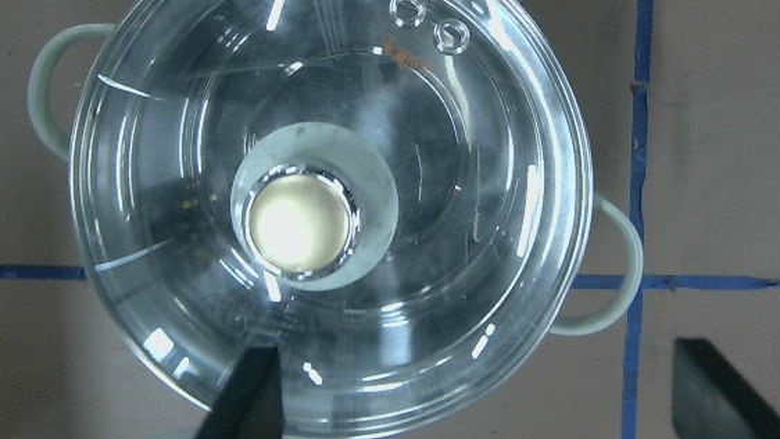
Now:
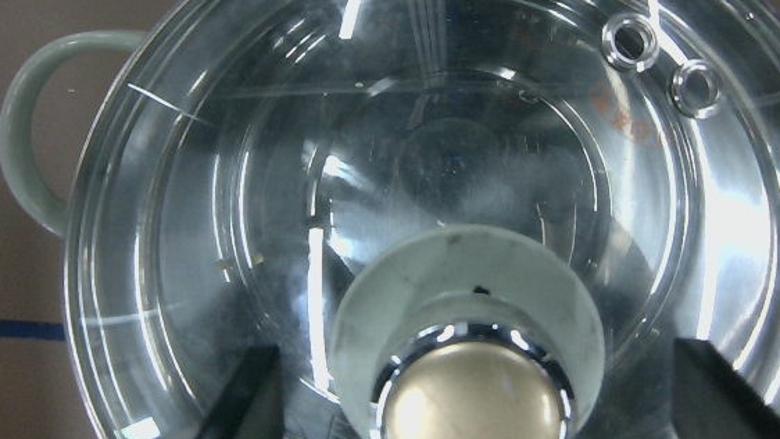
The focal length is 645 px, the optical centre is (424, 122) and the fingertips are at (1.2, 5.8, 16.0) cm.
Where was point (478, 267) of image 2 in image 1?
[314, 144]
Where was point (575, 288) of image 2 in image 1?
[377, 159]
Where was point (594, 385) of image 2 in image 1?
[393, 221]
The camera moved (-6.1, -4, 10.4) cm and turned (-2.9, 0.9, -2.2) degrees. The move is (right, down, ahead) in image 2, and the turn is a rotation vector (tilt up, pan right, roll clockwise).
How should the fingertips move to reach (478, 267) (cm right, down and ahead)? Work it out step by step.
Match in image 1: (314, 144)
Lens distortion: small
With the camera's turn undone = (314, 144) rotated by (2.9, -0.9, 2.2) degrees = (303, 107)
Shift in x = 303 - 478 = -175 px
Pixels from centre = 303 - 424 = -121 px
Depth = (focal length · move right - pixels from centre · move ahead) / shift = (645 · (-6.1) - (-121) · 10.4) / (-175) = (-3934.5 - (-1258.4)) / (-175) = -2676.1 / (-175) = 15.3 cm
Right of the camera = (x - centre x) · depth / focal length = (478 - 424) · 15.3 / 645 = 1.3 cm
Down from the camera = (y - centre y) · depth / focal length = (267 - 122) · 15.3 / 645 = 3.4 cm
From the fingertips = (right, down, depth) - fingertips = (1.3, 3.4, 15.3) - (1.2, 5.8, 16.0) = (0.1, -2.4, -0.7) cm
Between the fingers? no
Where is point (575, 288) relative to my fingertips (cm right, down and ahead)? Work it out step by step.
Match in image 1: (377, 159)
Lens distortion: small
With the camera's turn undone = (377, 159) rotated by (2.9, -0.9, 2.2) degrees = (366, 124)
Shift in x = 366 - 575 = -209 px
Pixels from centre = 366 - 424 = -58 px
Depth = (focal length · move right - pixels from centre · move ahead) / shift = (645 · (-6.1) - (-58) · 10.4) / (-209) = (-3934.5 - (-603.2)) / (-209) = -3331.3 / (-209) = 15.9 cm
Right of the camera = (x - centre x) · depth / focal length = (575 - 424) · 15.9 / 645 = 3.7 cm
Down from the camera = (y - centre y) · depth / focal length = (288 - 122) · 15.9 / 645 = 4.1 cm
From the fingertips = (right, down, depth) - fingertips = (3.7, 4.1, 15.9) - (1.2, 5.8, 16.0) = (2.5, -1.7, -0.1) cm
Between the fingers? maybe
